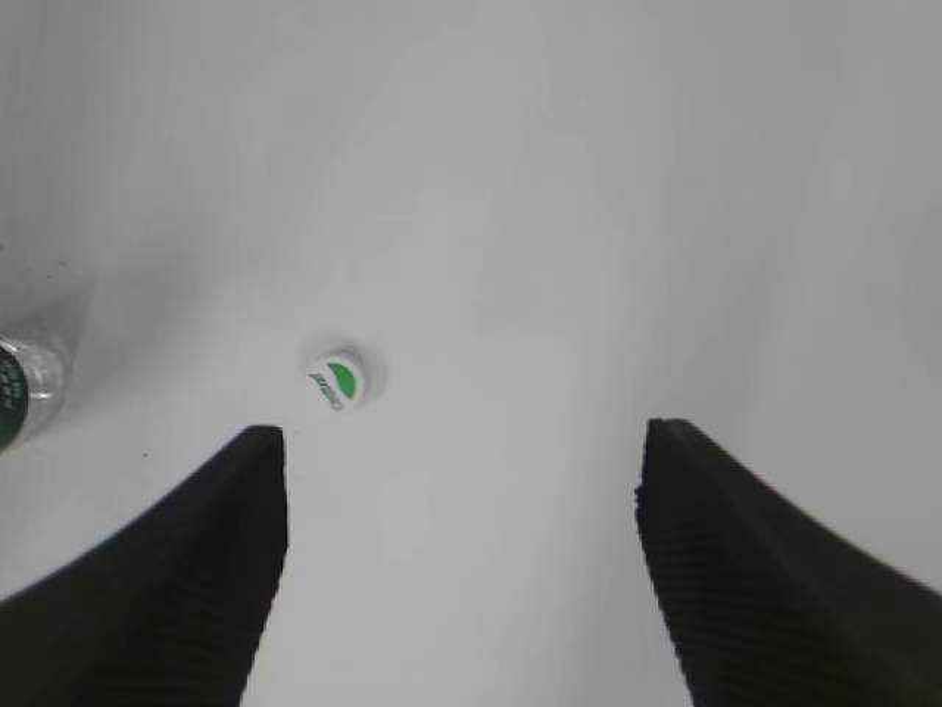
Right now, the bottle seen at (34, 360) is thirty-two centimetres from the gripper tips.
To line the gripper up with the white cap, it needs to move six centimetres left.
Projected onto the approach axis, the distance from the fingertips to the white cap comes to twenty-two centimetres.
